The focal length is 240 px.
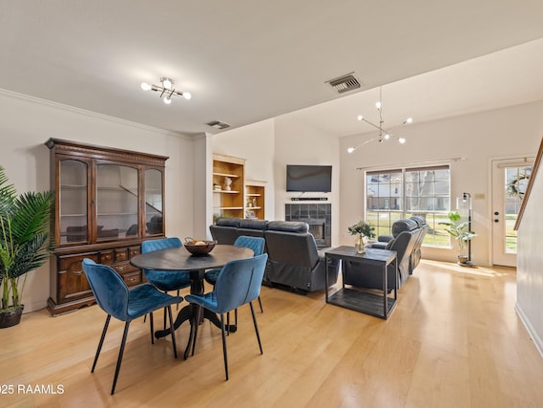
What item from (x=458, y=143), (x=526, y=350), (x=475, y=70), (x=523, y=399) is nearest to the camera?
(x=523, y=399)

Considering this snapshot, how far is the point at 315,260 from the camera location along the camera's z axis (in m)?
3.13

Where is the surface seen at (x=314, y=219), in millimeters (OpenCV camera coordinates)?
(1111, 390, 6154)

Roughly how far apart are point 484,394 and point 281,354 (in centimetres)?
138

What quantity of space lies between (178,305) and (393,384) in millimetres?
2412

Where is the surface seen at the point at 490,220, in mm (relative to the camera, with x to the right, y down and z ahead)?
(4333, 321, 4573)

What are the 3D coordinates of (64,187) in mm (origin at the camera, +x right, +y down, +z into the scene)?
(-2435, -191, 3028)

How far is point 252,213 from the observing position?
5.43 m

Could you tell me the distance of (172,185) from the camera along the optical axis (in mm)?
4253

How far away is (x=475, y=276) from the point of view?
394 cm

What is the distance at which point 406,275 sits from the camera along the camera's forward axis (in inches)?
142

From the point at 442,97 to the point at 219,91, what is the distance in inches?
152

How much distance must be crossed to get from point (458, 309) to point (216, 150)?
4401mm

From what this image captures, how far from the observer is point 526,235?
236 cm

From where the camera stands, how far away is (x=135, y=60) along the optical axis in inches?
83.9

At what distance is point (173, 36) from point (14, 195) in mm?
2607

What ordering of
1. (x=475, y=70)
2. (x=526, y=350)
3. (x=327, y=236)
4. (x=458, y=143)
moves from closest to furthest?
1. (x=526, y=350)
2. (x=475, y=70)
3. (x=458, y=143)
4. (x=327, y=236)

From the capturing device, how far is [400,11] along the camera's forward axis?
1494mm

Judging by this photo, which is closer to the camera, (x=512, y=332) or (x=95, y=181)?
(x=512, y=332)

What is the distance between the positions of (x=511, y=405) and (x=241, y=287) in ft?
6.08

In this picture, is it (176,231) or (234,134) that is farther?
(234,134)

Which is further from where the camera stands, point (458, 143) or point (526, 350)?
point (458, 143)

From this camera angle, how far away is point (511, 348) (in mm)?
1968
